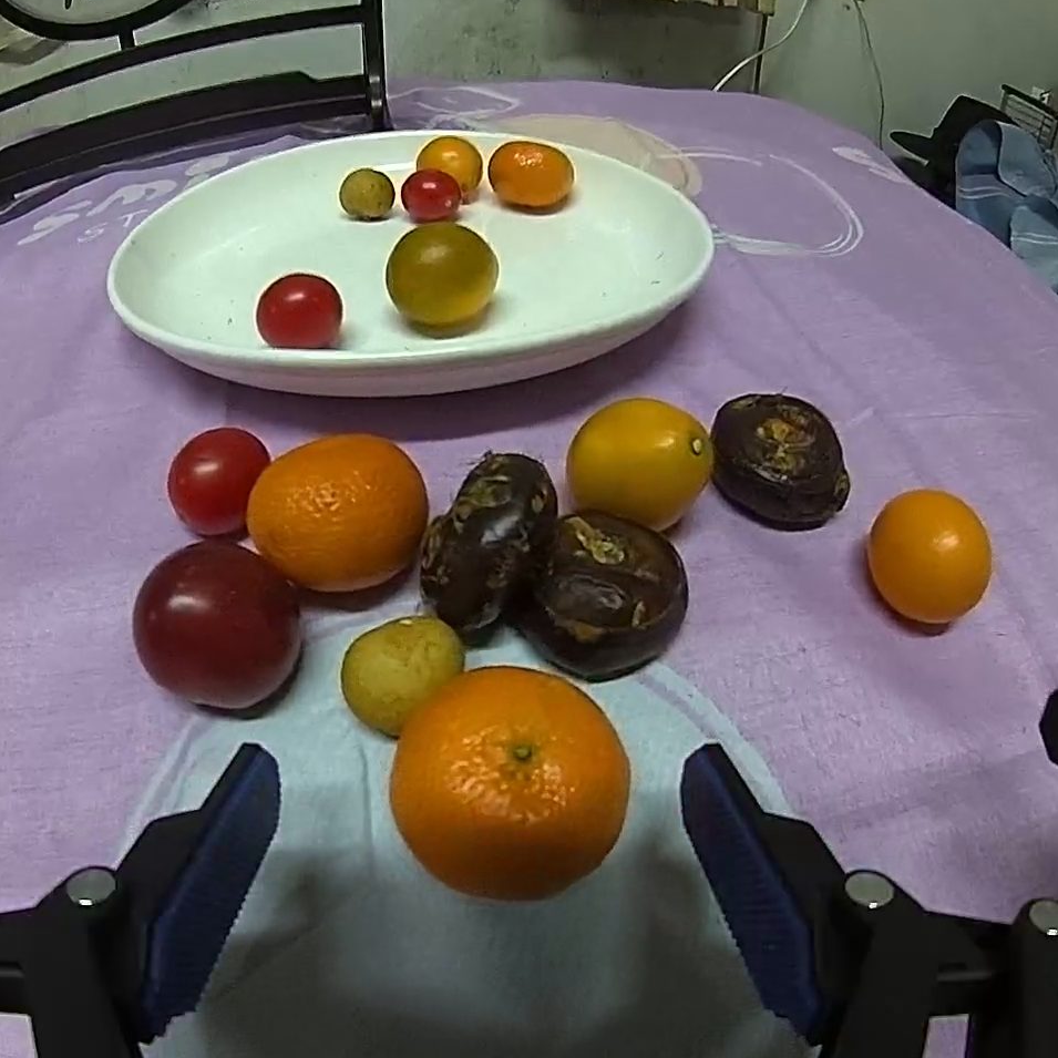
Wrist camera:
1. Scanning the image from right to left, is the dark red tomato at (215, 625) passed before the mandarin at (509, 782)?
no
2. An instruction says 'move ___ from the orange fruit at (930, 555) to reach the mandarin at (509, 782)' in the camera's view. Which word would make it wrong, right or left?
right
3. Suppose the dark red tomato at (215, 625) gets flicked horizontally so it leaves the picture as soon as possible. Does it go right or left?
left
4. Which way must the camera pan, left or right, for the orange fruit at (930, 555) to leave the frame without ever passing the middle?
left
